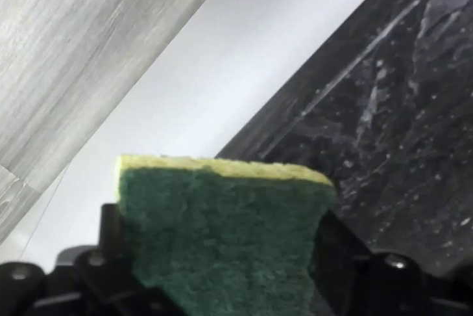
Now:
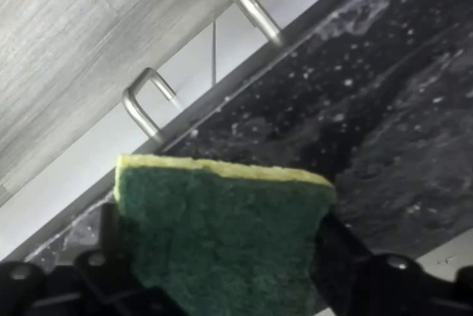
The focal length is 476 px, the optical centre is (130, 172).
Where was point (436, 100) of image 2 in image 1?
out of view
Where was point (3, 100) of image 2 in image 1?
[17, 95]
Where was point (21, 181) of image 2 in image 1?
[47, 177]
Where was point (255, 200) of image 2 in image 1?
moved
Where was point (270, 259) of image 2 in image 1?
moved
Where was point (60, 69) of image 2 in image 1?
[73, 51]
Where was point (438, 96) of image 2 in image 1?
out of view
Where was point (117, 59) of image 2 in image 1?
[131, 31]
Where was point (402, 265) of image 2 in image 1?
on the gripper
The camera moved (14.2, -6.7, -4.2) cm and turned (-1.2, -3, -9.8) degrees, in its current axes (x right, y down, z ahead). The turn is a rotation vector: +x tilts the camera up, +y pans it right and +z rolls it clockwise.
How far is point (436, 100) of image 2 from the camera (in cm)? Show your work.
In image 1: out of view, so can't triangulate
Depth ~ 14.7 cm
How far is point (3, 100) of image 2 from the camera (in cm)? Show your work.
In image 1: (17, 95)
Lens distortion: small
Corrected for the turn = (17, 95) rotated by (1.2, 3, 9.8) degrees = (58, 70)
Parallax in x = 58 - 3 = 55 px
Pixels from centre = 58 - 130 = -72 px
Depth = (focal length * move right - pixels from centre * move ahead) / parallax = (476 * 14.2 - (-72) * (-4.2)) / 55 = (6759.2 - 302.4) / 55 = 6456.8 / 55 = 117.4 cm
